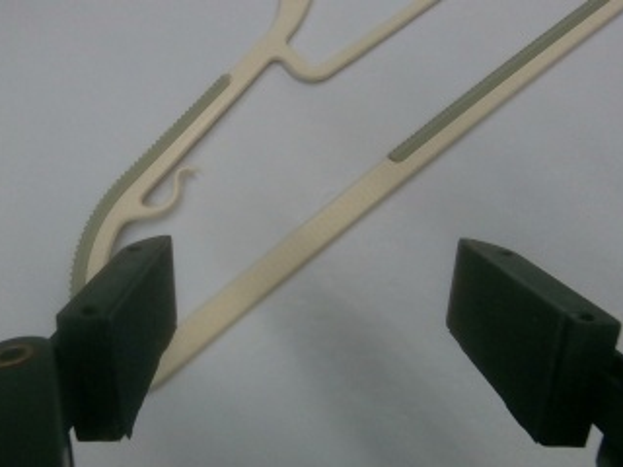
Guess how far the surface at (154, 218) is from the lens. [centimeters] 16.4 cm
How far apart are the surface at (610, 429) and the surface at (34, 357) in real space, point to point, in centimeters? 8.8 cm
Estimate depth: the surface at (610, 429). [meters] 0.068 m
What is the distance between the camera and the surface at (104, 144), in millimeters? 173 mm
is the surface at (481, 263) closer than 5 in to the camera Yes
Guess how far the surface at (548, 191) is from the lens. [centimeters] 17.5 cm
